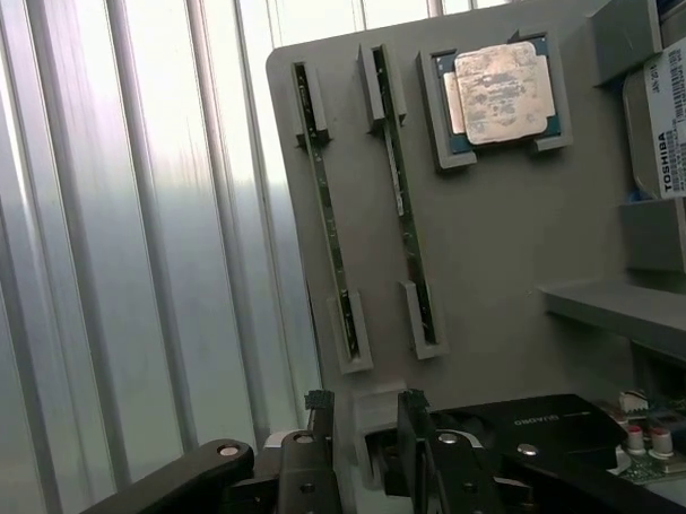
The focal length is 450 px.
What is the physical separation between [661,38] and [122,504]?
243 mm

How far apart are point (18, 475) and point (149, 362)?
0.314 ft

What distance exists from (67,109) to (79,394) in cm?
15.0

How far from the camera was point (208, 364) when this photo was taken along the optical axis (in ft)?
0.768

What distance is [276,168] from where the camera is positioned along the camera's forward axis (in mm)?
231

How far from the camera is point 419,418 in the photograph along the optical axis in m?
0.121

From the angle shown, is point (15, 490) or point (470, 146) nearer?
point (470, 146)

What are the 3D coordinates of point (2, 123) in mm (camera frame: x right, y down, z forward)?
(-176, -69, 229)

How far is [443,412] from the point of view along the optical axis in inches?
8.00

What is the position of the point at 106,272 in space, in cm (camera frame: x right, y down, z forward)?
(-12.4, 0.8, 23.2)

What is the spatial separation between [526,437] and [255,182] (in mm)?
170

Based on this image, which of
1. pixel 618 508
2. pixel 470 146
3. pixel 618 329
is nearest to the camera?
pixel 618 508

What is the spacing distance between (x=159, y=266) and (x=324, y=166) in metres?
0.100

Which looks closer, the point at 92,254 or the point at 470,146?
the point at 470,146

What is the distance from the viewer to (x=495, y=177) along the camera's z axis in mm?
222

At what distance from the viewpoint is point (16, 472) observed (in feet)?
0.770

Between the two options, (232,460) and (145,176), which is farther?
(145,176)

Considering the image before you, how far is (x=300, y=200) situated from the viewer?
0.735ft

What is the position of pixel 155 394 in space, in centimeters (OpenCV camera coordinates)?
(-10.0, 7.4, 23.4)

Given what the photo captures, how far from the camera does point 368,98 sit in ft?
0.671

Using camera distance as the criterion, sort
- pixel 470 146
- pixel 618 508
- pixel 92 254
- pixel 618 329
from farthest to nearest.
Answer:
pixel 92 254
pixel 470 146
pixel 618 329
pixel 618 508

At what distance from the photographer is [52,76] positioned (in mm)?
229

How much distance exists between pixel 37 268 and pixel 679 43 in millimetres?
312
